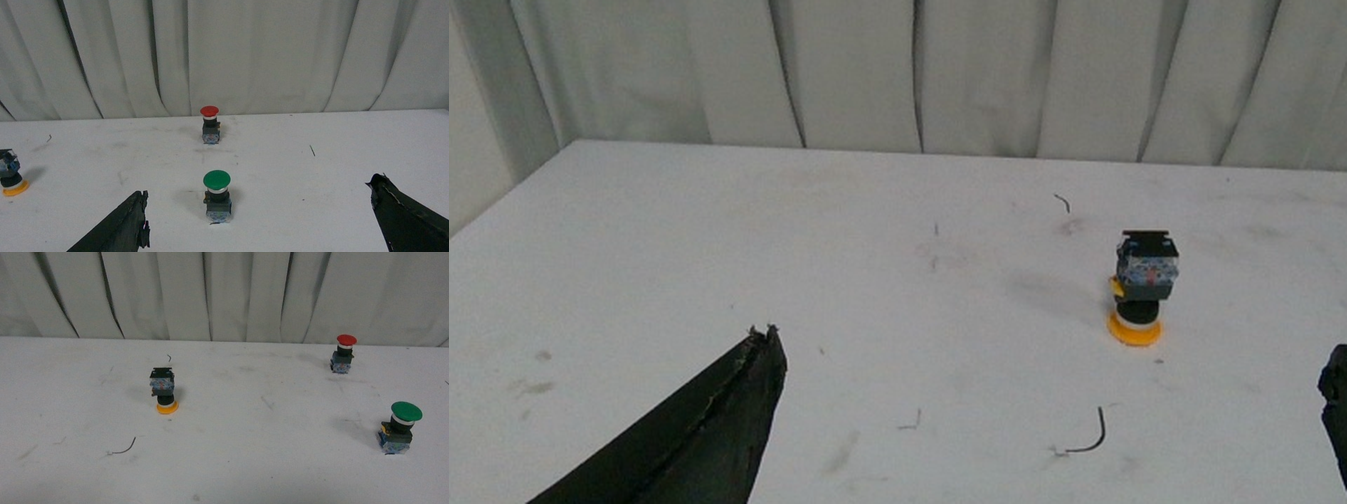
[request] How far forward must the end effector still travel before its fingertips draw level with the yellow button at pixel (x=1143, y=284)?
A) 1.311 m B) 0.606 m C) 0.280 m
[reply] C)
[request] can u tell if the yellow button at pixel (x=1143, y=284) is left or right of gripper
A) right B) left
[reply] A)
